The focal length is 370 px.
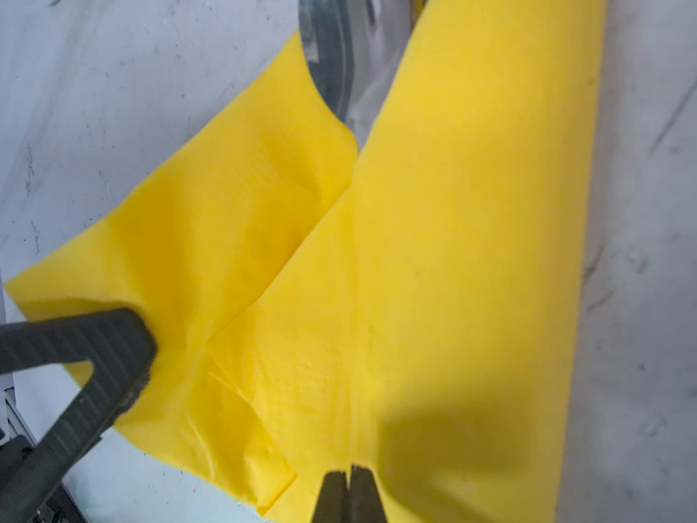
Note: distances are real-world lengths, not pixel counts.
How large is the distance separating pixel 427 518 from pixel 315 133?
0.324 ft

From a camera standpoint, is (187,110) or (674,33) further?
(187,110)

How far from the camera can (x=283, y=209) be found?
0.362 feet

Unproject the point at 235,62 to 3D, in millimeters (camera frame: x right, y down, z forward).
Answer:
(-43, -70, 144)

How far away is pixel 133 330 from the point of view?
10.1 centimetres

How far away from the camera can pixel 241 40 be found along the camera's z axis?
0.141 metres

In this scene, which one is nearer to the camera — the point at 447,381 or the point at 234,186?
the point at 447,381

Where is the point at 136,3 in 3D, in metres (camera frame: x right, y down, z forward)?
(-0.105, -0.118, 0.187)

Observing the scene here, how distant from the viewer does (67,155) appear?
0.884 feet

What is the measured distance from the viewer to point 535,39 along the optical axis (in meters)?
0.065

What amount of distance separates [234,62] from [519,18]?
0.113 meters

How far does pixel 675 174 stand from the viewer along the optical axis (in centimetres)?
7.1

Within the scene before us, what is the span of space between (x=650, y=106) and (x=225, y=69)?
13.7 centimetres

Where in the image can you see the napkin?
[452, 242]

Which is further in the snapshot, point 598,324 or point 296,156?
point 296,156

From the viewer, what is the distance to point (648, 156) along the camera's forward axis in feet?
0.240

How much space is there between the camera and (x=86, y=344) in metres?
0.097

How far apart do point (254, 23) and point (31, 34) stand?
0.892ft
